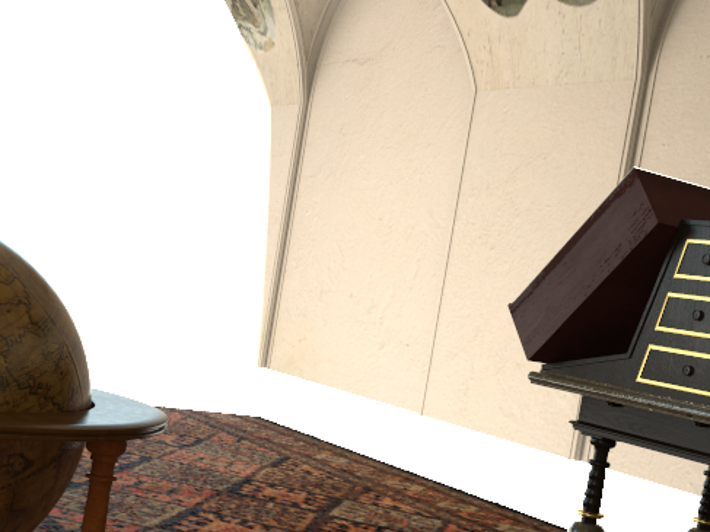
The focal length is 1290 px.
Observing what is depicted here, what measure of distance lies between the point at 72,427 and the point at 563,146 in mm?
12540

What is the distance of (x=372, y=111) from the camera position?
18996 millimetres

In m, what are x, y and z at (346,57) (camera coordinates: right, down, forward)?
(-0.10, -3.10, 19.93)

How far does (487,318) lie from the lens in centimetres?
1561

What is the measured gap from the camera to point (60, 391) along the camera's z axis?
3045 mm

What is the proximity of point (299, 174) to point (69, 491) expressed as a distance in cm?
1366

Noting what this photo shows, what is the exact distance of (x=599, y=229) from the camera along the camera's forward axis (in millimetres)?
4630

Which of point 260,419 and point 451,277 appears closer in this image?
point 260,419

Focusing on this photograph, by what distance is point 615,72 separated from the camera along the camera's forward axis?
46.7 feet

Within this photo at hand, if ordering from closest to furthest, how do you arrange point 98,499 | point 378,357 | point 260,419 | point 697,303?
point 98,499 → point 697,303 → point 260,419 → point 378,357

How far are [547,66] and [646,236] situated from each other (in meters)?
11.2

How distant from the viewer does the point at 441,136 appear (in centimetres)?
1733

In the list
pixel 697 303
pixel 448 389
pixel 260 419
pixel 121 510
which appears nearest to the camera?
pixel 697 303

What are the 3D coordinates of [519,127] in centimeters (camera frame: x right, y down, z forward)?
(199, -166, 1567)

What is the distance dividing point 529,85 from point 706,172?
3.30 meters

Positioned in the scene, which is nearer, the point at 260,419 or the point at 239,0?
the point at 260,419

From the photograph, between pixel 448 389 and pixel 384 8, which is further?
pixel 384 8

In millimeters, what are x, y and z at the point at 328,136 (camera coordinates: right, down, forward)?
(-371, -1944, 20044)

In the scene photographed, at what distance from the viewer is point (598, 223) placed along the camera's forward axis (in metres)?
4.64

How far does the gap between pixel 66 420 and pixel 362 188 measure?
16109mm

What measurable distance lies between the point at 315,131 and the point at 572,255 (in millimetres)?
15882

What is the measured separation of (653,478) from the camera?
12.8 m

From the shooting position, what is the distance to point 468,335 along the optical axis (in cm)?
1589
